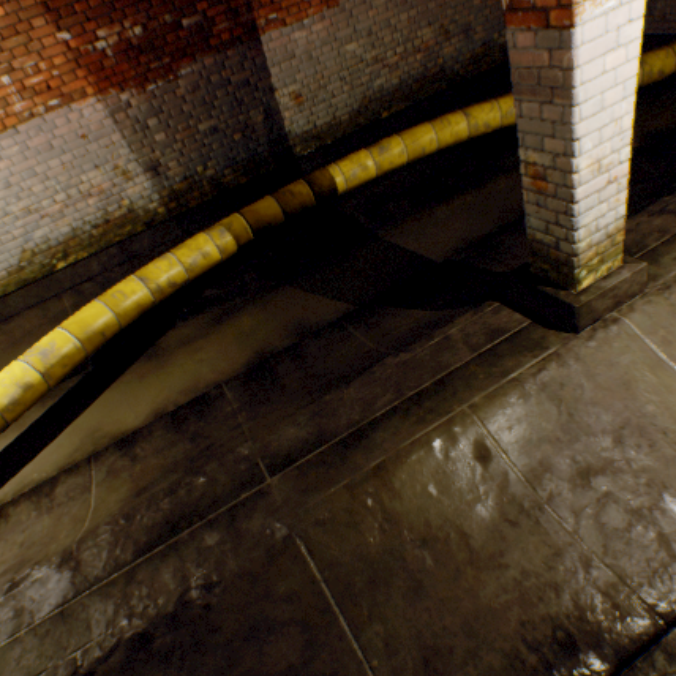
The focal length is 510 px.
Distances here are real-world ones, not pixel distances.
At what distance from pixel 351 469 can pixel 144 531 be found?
52.6 inches

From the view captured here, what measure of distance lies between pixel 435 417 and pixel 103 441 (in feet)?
10.5

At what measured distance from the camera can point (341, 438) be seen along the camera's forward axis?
3.25 meters

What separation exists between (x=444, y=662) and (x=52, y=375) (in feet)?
14.0

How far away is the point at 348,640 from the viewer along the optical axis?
256cm

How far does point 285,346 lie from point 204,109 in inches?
138

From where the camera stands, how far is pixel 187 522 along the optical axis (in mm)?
3077

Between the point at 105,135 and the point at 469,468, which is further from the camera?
the point at 105,135

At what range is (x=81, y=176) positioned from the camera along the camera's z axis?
20.1 ft

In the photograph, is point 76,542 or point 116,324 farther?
point 116,324

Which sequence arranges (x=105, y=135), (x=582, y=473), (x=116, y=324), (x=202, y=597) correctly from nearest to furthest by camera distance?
(x=202, y=597) → (x=582, y=473) → (x=116, y=324) → (x=105, y=135)

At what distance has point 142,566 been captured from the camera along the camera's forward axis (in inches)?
115

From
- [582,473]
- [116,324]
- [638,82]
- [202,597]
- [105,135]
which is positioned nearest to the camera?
[202,597]

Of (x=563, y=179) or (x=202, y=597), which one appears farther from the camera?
(x=563, y=179)

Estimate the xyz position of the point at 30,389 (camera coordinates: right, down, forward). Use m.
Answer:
(-2.88, 0.48, 4.71)

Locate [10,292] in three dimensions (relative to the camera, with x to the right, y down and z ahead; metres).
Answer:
(-4.13, -0.57, 6.33)

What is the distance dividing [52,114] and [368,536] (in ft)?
18.9

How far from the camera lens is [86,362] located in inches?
224

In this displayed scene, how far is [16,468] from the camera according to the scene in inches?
186

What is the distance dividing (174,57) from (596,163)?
17.0 ft

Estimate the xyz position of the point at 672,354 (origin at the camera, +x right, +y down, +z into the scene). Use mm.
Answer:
(2129, 105, 3242)

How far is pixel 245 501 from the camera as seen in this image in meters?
3.07

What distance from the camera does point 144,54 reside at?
5819mm
